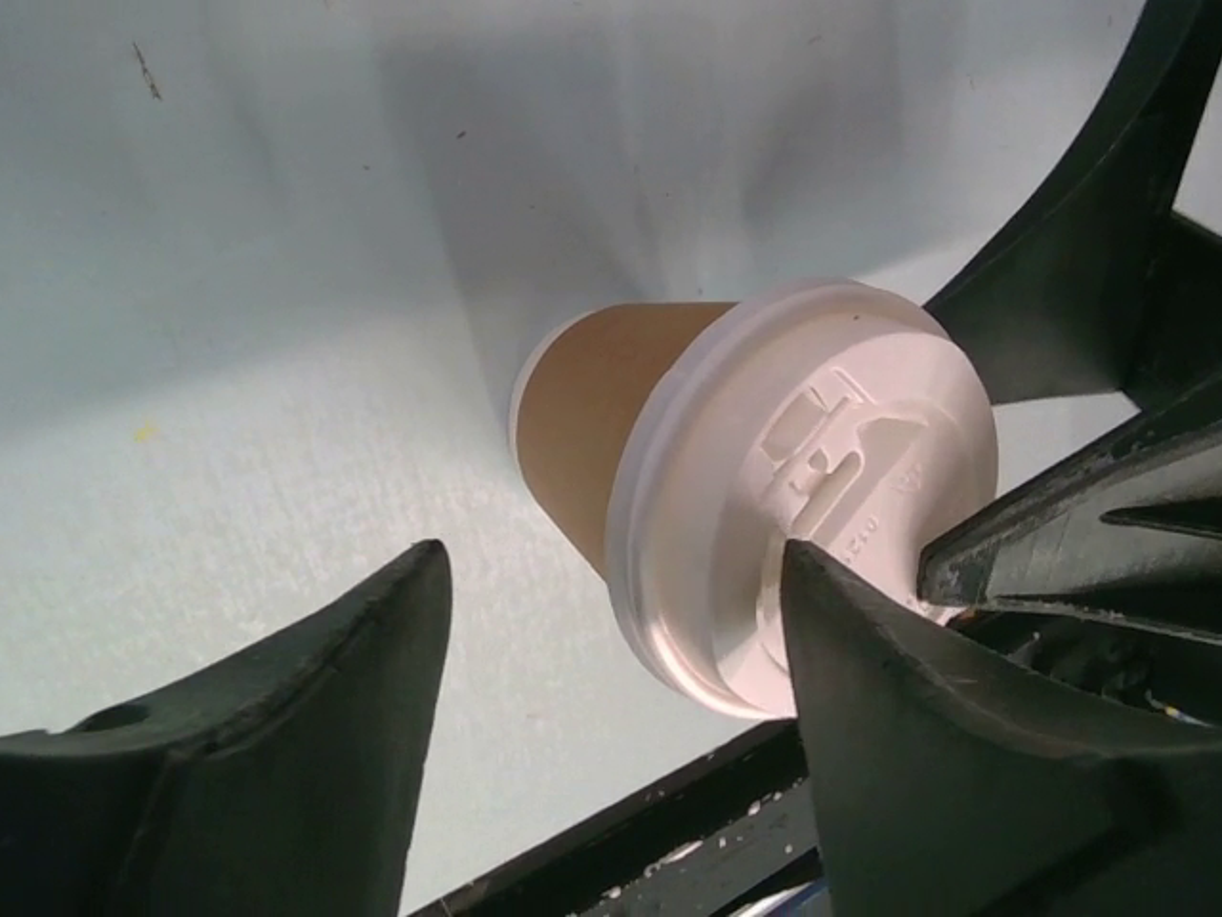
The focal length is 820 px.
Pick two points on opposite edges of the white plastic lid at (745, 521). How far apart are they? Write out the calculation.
True span ~ 8.2 cm
Endpoints: (612, 603), (977, 380)
Apparent span = sqrt((977 - 612)**2 + (603 - 380)**2) = 428 px
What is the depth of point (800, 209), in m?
0.254
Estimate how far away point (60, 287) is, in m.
0.167
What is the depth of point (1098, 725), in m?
0.068
